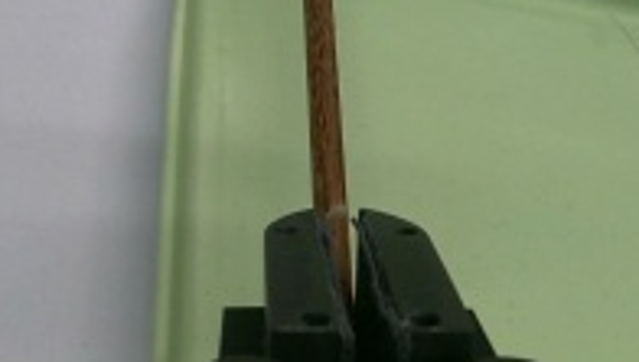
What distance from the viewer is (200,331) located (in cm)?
13.9

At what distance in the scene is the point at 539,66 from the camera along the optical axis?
23.0 centimetres

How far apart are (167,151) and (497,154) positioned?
9.4 cm

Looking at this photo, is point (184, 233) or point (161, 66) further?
point (161, 66)

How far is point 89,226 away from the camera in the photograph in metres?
0.149

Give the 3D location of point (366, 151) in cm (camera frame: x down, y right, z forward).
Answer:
(-0.7, 1.2, 18.5)

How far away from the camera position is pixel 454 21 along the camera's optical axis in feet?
0.763

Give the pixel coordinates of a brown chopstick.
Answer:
(324, 86)

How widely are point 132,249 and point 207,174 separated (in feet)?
0.088

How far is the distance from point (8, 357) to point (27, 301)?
0.040 ft

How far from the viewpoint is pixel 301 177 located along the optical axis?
0.567 feet

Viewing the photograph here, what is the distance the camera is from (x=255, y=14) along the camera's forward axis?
0.677ft

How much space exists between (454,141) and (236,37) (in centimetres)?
6.7

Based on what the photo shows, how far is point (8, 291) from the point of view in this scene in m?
0.134

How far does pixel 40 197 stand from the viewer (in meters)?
0.150

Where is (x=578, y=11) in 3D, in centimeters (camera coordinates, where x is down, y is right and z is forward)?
(-5.9, 9.0, 25.8)

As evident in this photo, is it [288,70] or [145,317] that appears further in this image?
[288,70]

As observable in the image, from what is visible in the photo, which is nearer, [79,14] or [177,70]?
[177,70]
